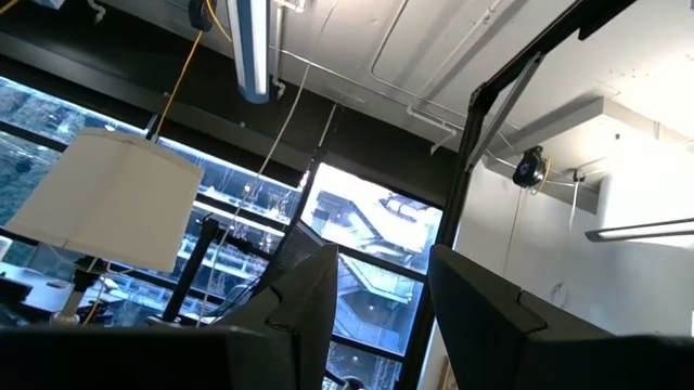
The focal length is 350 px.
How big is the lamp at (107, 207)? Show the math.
True size: about 24.4 cm
Edge pixels: (81, 264), (141, 137)
Size in pixels = sqrt((141 - 81)^2 + (264 - 137)^2) = 140 px
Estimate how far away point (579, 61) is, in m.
2.50
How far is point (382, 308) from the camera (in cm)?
369.2
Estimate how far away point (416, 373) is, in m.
0.76
